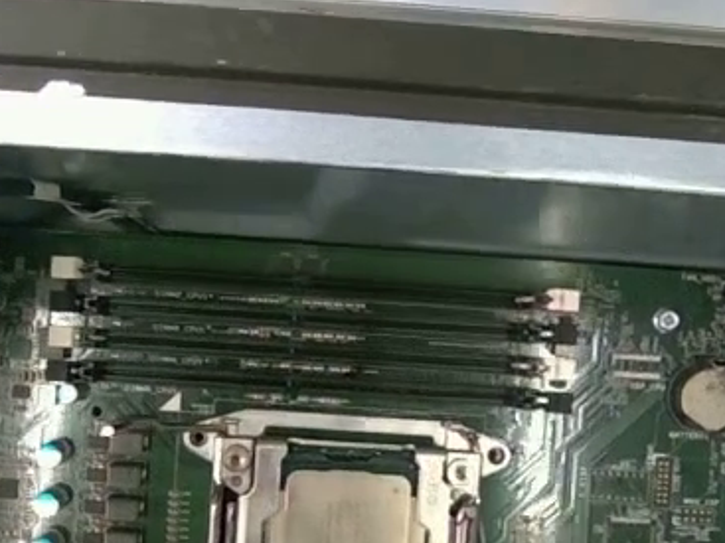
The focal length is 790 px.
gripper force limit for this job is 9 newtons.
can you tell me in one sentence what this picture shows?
it's a view down into a metal computer case with a green circuit board, a row of long memory slots and a processor held in a metal frame.
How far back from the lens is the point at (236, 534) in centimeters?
Around 23.2 cm.
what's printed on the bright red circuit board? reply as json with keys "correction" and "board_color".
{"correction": "the circuit board isn't red, it's green", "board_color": "green"}
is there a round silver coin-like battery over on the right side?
yes, at the right edge
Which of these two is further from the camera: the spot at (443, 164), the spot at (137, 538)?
The spot at (137, 538).
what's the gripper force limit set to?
the gripper force limit is 9 newtons.
